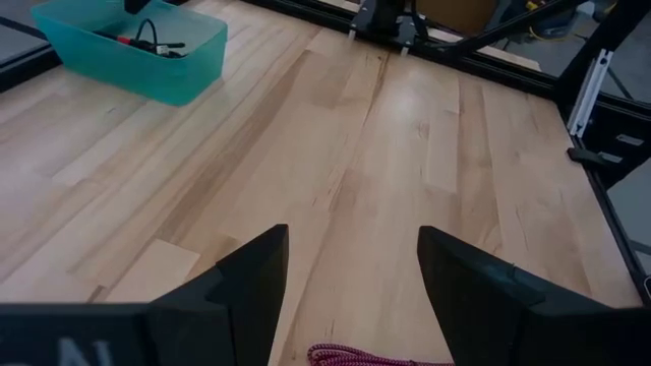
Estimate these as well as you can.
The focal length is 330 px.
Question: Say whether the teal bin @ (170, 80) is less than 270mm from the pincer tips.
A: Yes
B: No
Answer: B: No

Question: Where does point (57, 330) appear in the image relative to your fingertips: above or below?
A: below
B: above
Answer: A: below

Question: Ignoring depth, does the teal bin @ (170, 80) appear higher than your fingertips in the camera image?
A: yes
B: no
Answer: A: yes

